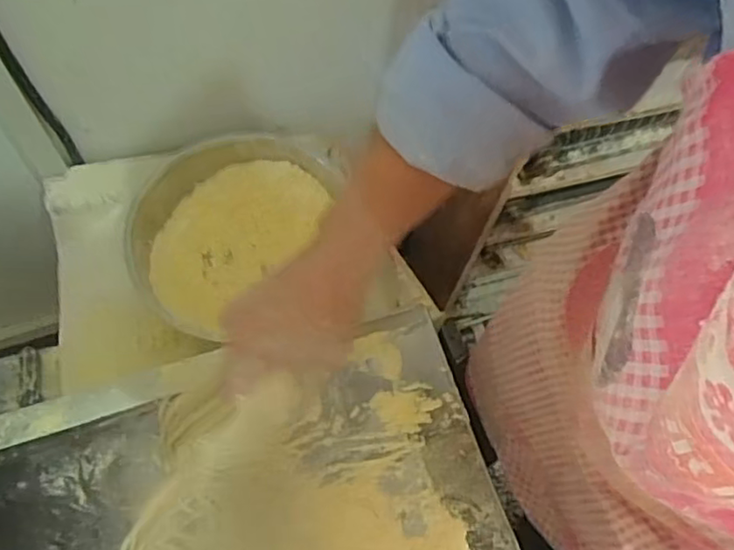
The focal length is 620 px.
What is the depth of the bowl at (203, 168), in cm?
71.3
